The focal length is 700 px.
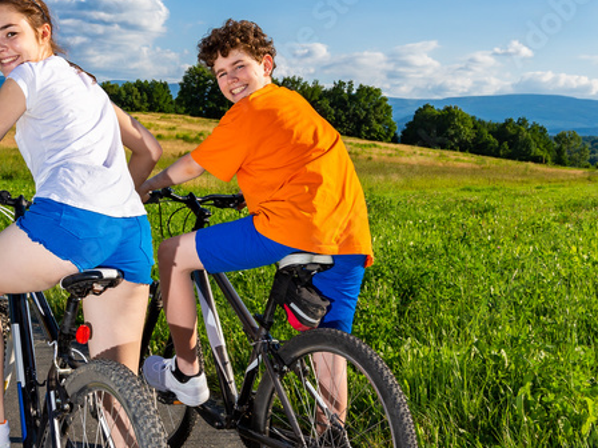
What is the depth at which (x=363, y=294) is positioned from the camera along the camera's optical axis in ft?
21.3

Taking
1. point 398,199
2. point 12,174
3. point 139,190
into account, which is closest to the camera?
point 139,190

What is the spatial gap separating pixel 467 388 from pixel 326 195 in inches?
69.3

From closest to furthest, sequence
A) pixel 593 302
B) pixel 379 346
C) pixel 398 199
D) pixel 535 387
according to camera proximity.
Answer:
pixel 535 387 → pixel 379 346 → pixel 593 302 → pixel 398 199

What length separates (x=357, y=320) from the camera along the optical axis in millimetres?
5556

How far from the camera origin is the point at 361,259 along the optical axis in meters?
3.20

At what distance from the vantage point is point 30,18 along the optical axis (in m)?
2.75

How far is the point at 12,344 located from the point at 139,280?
0.66m

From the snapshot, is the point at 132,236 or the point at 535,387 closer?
the point at 132,236

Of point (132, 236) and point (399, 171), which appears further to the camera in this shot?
point (399, 171)

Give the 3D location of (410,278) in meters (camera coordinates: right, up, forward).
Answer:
(0.99, -0.50, 6.54)

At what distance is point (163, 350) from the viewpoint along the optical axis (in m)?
3.84

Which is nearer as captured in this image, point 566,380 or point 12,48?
point 12,48

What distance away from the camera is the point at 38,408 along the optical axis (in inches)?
110

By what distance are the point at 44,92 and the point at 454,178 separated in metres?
39.4

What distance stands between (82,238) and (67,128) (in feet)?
1.38

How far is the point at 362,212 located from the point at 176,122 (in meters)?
67.3

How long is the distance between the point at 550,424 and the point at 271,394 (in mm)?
1665

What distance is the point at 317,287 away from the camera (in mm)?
3248

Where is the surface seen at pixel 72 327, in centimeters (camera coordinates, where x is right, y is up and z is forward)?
(-88, -40, 265)

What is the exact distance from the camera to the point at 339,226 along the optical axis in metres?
3.06

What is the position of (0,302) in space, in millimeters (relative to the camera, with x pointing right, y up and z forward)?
(-1375, -359, 3097)

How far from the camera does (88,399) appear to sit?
239cm
